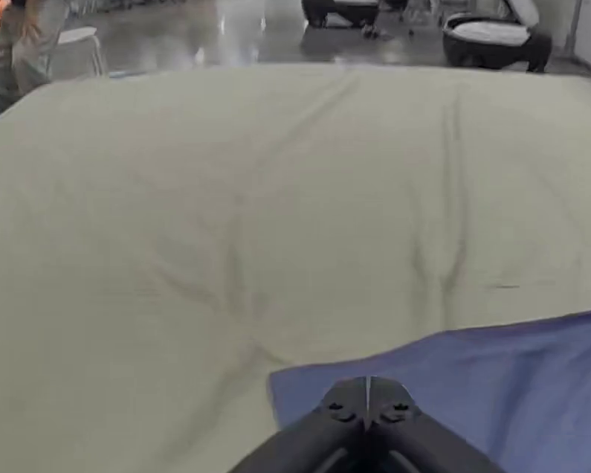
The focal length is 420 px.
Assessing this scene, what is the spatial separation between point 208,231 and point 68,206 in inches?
8.50

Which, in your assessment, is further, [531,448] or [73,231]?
[73,231]

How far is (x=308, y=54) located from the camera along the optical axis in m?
2.922

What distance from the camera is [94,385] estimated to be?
0.299 meters

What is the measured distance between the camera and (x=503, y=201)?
46.5 cm

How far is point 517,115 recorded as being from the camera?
0.693 m

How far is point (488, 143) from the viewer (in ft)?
1.951

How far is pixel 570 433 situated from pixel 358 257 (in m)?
0.245

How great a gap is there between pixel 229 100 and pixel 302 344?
584mm

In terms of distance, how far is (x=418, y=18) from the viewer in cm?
396.2

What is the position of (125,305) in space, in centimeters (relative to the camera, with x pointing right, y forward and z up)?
(-15.6, 36.8, -6.4)

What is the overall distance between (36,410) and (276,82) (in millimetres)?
752

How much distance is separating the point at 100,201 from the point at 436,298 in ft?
1.369

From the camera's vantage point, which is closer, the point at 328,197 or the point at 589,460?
the point at 589,460

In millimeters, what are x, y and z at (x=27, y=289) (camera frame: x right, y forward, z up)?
(-280, 387, -59)

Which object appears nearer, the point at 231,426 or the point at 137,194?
the point at 231,426

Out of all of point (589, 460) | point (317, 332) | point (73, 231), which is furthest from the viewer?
point (73, 231)

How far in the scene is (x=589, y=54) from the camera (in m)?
2.640

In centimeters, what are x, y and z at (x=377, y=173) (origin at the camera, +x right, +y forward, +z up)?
(10.4, 53.1, 8.1)

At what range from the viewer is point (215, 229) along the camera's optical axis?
0.453 metres

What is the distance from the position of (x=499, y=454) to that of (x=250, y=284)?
24.8 centimetres

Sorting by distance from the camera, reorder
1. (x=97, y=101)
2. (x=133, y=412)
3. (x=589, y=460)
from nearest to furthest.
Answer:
(x=589, y=460) → (x=133, y=412) → (x=97, y=101)

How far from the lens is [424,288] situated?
0.362m
